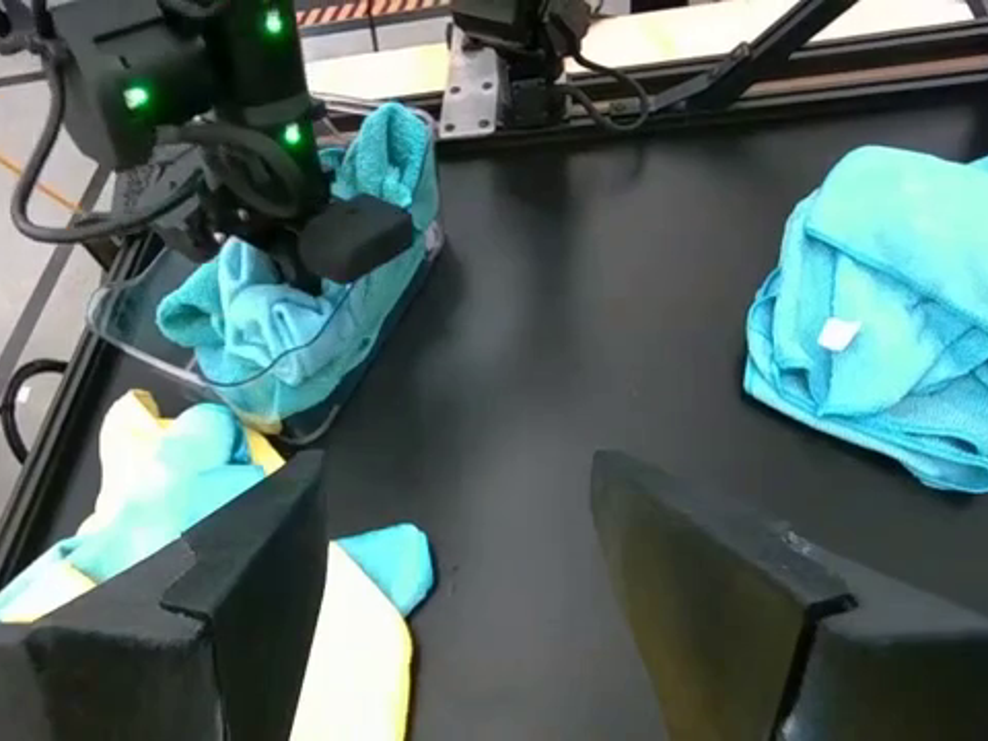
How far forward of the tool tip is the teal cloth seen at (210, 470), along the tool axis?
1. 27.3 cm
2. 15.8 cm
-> 1
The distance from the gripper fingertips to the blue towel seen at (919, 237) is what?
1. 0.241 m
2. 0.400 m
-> 2
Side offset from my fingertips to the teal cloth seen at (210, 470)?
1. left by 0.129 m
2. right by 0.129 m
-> 1
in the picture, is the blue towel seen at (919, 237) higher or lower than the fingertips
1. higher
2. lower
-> 1
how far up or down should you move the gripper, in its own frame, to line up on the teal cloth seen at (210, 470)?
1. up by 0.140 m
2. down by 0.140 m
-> 2
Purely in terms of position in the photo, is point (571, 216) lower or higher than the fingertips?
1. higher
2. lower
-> 1
